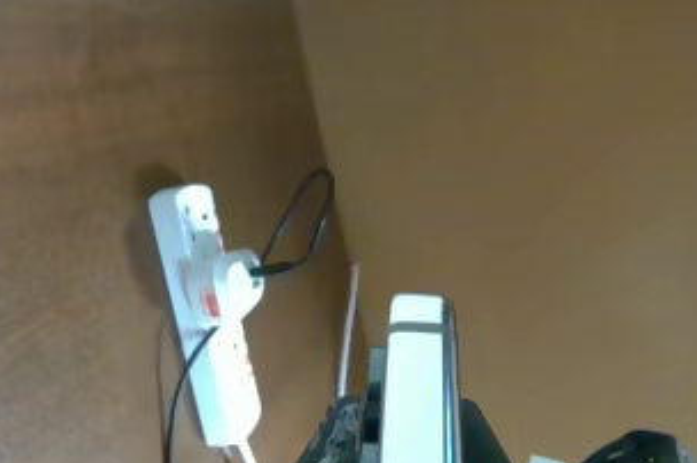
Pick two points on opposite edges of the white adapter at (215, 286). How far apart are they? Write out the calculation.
Physical size ≈ 20.9 cm
Edge pixels: (192, 185), (249, 436)
Size in pixels = √((249 − 192)² + (436 − 185)²) = 257 px
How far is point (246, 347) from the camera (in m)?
0.620
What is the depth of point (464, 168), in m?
0.928
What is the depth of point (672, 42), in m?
0.851
